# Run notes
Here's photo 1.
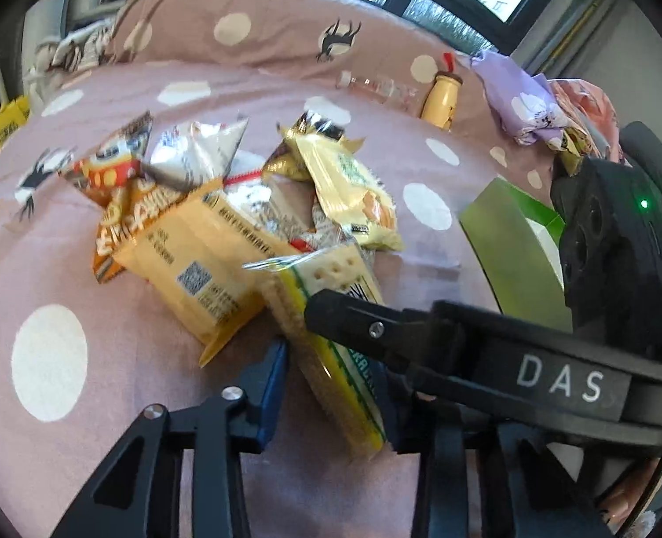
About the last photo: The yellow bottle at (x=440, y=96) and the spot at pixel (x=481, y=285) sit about 448 millimetres from each other.
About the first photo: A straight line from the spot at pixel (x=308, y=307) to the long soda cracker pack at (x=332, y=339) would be 16 millimetres long.
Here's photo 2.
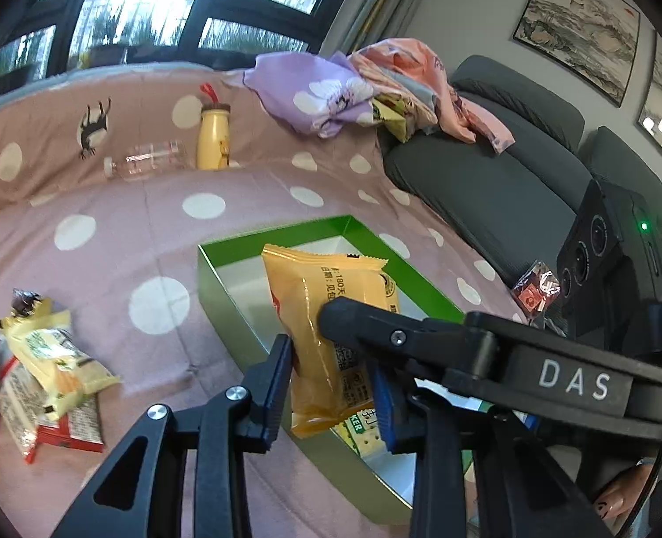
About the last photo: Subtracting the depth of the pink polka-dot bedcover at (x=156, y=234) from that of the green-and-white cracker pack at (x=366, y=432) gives -103 millimetres.
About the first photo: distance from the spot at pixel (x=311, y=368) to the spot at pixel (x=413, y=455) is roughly 90 millimetres
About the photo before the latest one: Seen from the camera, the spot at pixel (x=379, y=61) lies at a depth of 419 millimetres.
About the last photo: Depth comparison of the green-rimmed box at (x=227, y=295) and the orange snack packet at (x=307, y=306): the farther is the green-rimmed box.
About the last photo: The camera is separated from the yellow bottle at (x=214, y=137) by 444 millimetres.
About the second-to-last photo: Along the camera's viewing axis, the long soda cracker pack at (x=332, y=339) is 93 millimetres out.
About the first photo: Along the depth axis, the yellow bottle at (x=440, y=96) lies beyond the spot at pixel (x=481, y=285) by 217 millimetres.
